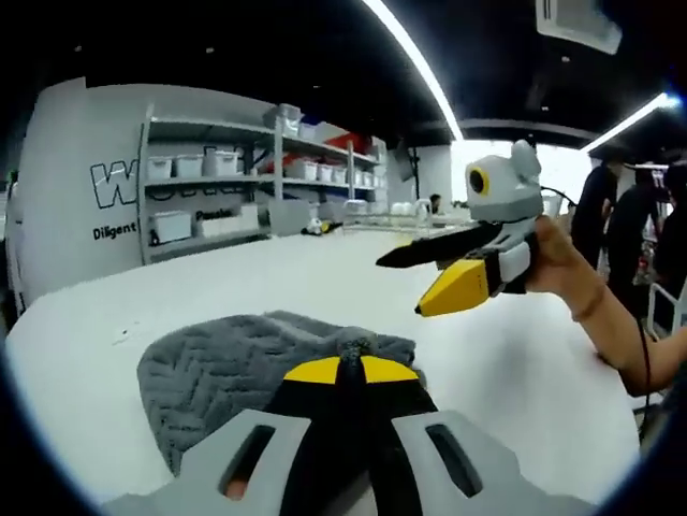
Which has the larger distance to the camera, pixel (221, 105) or pixel (185, 178)?
Answer:
Pixel (221, 105) is farther.
Which has the larger distance to the camera, pixel (404, 269) or pixel (256, 153)?
Answer:
Pixel (256, 153) is farther.
Which has the larger distance to the camera, pixel (207, 349) or pixel (216, 142)?
Answer:
Pixel (216, 142) is farther.
Roughly how far is pixel (207, 349) from pixel (532, 349) in the actual scene? [feet] A rough figure will do.
Answer:
My estimate is 1 foot.
is the camera less than 0.3 feet away from pixel (532, 349)
Return a boolean.
Answer:
False
From pixel (221, 105), how far is pixel (185, 178)? [feet] A rough figure will do.
Answer:
~5 feet
